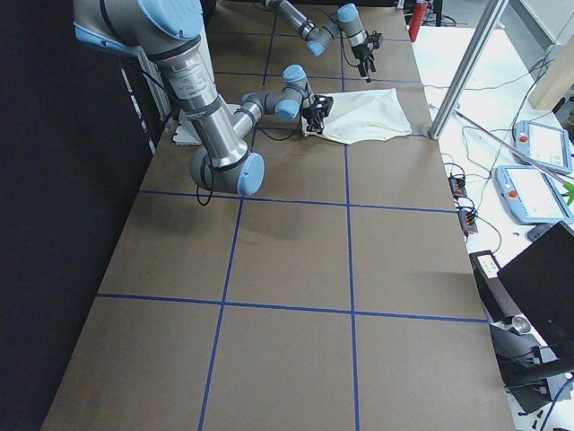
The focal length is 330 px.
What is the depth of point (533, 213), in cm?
130.2
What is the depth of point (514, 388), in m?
0.966
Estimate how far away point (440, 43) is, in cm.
208.7
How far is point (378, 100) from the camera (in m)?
1.550
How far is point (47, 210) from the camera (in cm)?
85.5
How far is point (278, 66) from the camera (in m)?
1.746
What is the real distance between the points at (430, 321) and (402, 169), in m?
0.614
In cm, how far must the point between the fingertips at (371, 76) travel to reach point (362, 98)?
10.1
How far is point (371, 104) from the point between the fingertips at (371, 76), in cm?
13.5
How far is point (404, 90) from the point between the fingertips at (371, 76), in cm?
20.7
